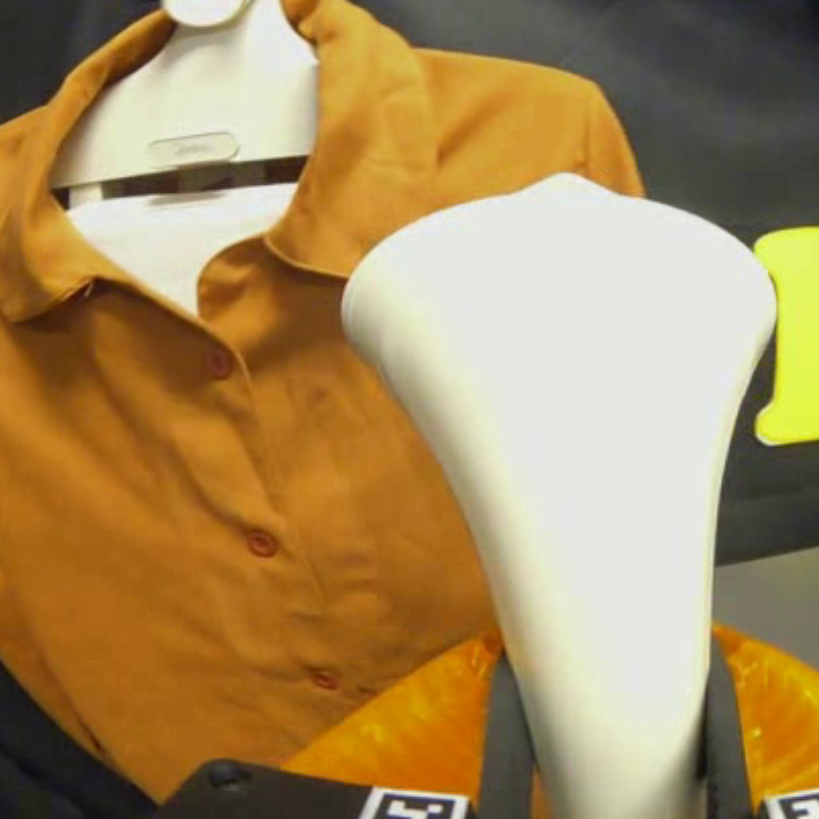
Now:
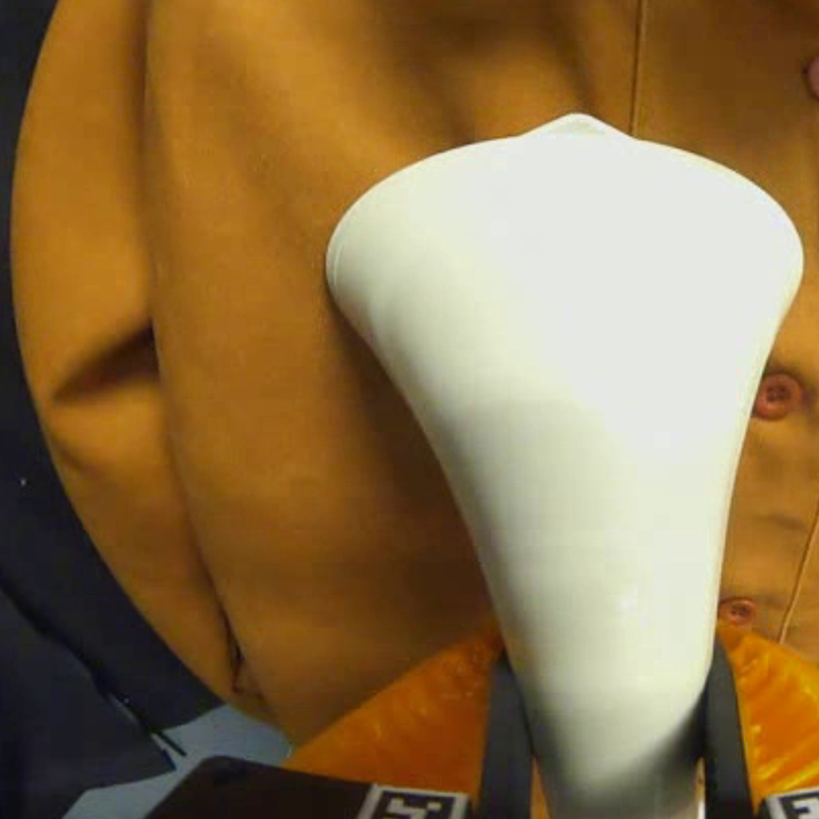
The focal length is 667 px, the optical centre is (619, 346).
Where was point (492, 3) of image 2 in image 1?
[66, 358]
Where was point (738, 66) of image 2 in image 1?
[168, 370]
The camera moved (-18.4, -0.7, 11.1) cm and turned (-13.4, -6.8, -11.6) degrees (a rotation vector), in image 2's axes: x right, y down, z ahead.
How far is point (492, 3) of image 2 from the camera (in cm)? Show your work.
Match in image 1: (66, 358)
Lens distortion: too large to triangulate
Depth by eye ≈ 13.0 cm
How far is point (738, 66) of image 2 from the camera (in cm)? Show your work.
Match in image 1: (168, 370)
Lens distortion: too large to triangulate
Depth by eye ≈ 14.0 cm
